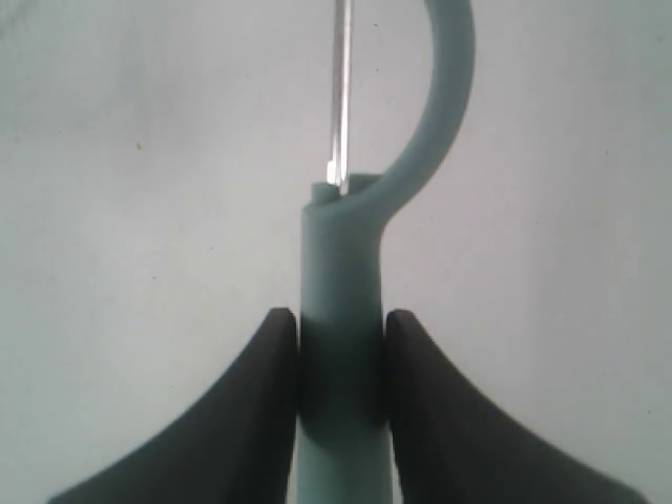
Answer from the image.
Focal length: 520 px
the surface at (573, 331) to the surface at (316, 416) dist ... 0.15 m
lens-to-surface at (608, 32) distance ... 0.21 m
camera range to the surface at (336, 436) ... 0.11 m
